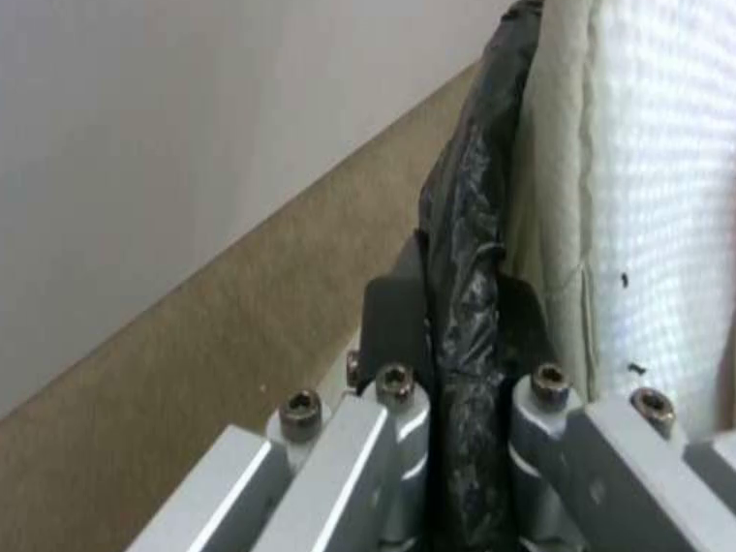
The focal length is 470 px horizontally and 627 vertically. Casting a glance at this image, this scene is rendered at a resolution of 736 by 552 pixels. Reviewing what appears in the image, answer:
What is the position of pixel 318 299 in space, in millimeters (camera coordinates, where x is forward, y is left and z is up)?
(543, 55, -20)

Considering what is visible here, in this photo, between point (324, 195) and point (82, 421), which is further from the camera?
point (324, 195)

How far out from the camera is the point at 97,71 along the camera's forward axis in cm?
30.2

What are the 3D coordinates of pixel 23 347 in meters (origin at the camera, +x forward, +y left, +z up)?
(0.370, 0.257, -0.040)

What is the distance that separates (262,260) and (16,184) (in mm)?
252

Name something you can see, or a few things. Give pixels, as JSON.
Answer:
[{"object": "black liner", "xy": [462, 331]}]

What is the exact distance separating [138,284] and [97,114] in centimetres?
14.8

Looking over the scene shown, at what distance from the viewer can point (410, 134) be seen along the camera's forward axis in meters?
0.735

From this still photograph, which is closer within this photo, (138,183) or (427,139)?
(138,183)

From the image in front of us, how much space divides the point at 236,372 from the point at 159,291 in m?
0.093

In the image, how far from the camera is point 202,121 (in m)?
0.391

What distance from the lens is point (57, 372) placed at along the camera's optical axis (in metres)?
0.411

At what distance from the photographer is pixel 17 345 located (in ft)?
1.200

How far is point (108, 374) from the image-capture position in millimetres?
431

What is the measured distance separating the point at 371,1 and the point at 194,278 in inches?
10.94

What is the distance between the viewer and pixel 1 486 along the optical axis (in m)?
0.374

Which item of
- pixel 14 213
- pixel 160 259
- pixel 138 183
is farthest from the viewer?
pixel 160 259

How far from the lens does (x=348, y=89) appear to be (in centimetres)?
54.1
